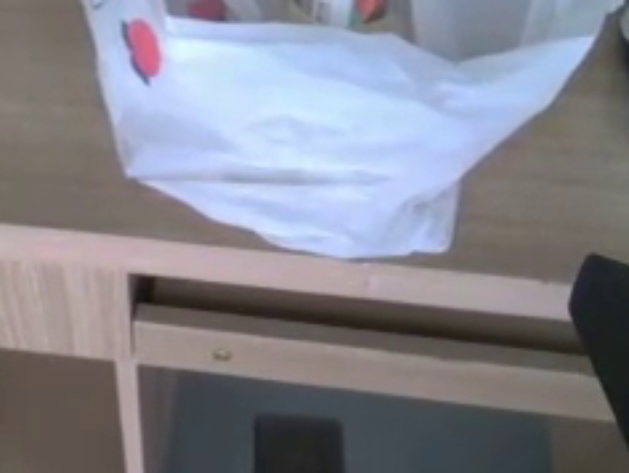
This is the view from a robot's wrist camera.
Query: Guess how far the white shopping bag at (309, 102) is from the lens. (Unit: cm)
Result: 39 centimetres.
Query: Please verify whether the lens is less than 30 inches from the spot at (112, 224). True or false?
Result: True.
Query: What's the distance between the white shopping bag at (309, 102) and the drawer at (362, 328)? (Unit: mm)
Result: 185 millimetres.
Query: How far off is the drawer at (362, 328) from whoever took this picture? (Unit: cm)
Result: 54 centimetres.
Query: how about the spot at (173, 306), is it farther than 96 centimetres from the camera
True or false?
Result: False.
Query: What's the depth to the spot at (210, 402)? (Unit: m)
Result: 1.16 metres.
